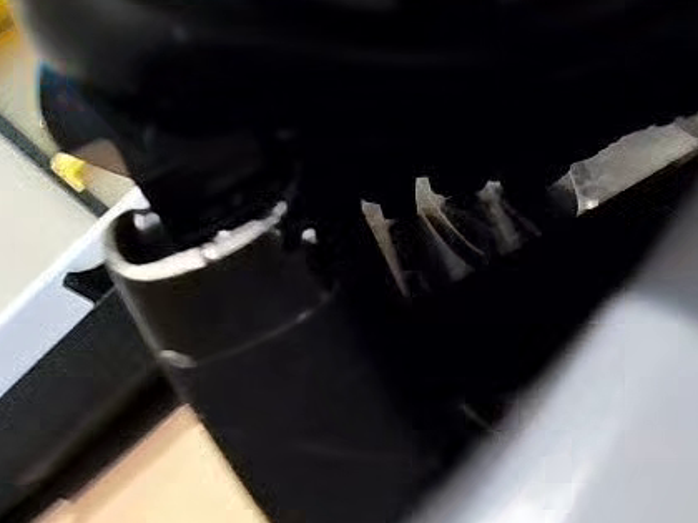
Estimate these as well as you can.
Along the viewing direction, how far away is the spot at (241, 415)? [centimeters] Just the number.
6.8
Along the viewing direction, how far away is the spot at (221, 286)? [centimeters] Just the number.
6.2
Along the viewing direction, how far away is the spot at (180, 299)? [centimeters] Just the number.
6.2
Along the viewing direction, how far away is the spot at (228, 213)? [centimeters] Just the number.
6.4
